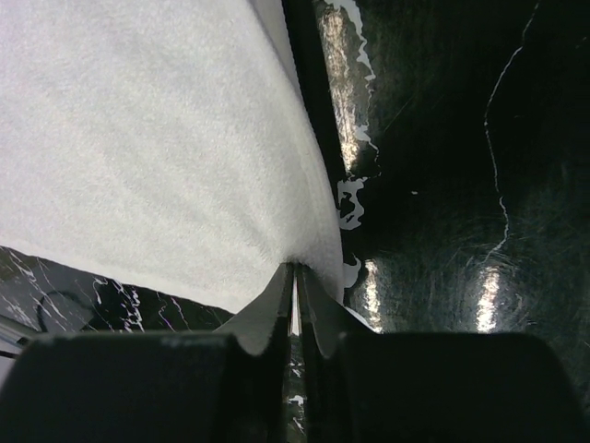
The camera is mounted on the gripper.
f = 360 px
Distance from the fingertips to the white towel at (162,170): 2.6 inches.
